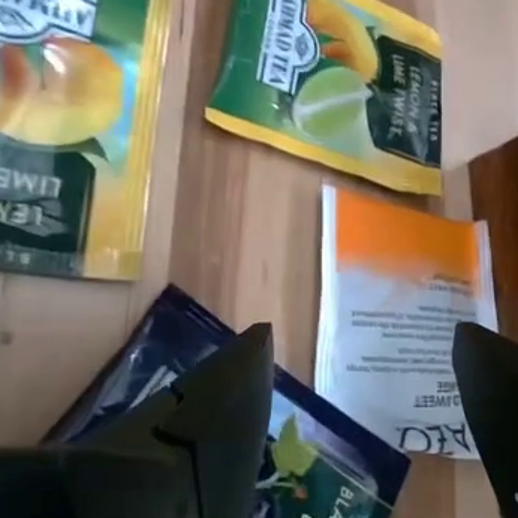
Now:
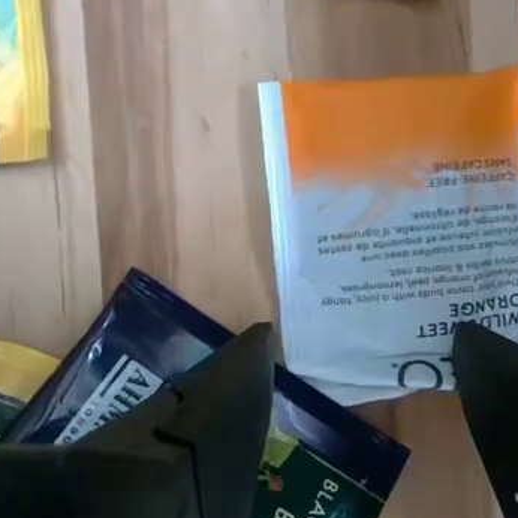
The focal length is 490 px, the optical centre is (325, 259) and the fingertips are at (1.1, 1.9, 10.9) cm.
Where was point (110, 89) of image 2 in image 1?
[193, 228]
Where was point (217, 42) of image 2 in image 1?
[281, 206]
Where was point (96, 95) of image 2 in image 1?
[181, 231]
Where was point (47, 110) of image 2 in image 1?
[142, 236]
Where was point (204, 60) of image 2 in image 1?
[269, 218]
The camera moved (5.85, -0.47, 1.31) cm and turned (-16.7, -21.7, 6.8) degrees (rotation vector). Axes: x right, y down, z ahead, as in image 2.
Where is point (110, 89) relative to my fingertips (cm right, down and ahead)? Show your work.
Same point in image 1: (193, 228)
Lens distortion: small
Without the rotation = (193, 228) rotated by (16.7, 21.7, -6.8) degrees = (369, 85)
Shift in x = 369 - 110 = 259 px
Pixels from centre = 369 - 325 = 44 px
Depth = (focal length * move right - pixels from centre * move ahead) / shift = (490 * 5.85 - 44 * 1.31) / 259 = (2866.5 - 57.64) / 259 = 2808.86 / 259 = 10.8 cm
Right of the camera = (x - centre x) * depth / focal length = (110 - 325) * 10.8 / 490 = -4.7 cm
Down from the camera = (y - centre y) * depth / focal length = (89 - 259) * 10.8 / 490 = -3.7 cm
Offset = (right, down, depth) - fingertips = (-4.7, -3.7, 10.8) - (1.1, 1.9, 10.9) = (-5.8, -5.6, -0.1) cm
Between the fingers? no
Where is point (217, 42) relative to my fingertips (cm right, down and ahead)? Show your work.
Same point in image 1: (281, 206)
Lens distortion: small
Without the rotation = (281, 206) rotated by (16.7, 21.7, -6.8) degrees = (460, 40)
Shift in x = 460 - 217 = 243 px
Pixels from centre = 460 - 325 = 135 px
Depth = (focal length * move right - pixels from centre * move ahead) / shift = (490 * 5.85 - 135 * 1.31) / 243 = (2866.5 - 176.85) / 243 = 2689.65 / 243 = 11.1 cm
Right of the camera = (x - centre x) * depth / focal length = (217 - 325) * 11.1 / 490 = -2.4 cm
Down from the camera = (y - centre y) * depth / focal length = (42 - 259) * 11.1 / 490 = -4.9 cm
Offset = (right, down, depth) - fingertips = (-2.4, -4.9, 11.1) - (1.1, 1.9, 10.9) = (-3.5, -6.8, 0.2) cm
Between the fingers? no
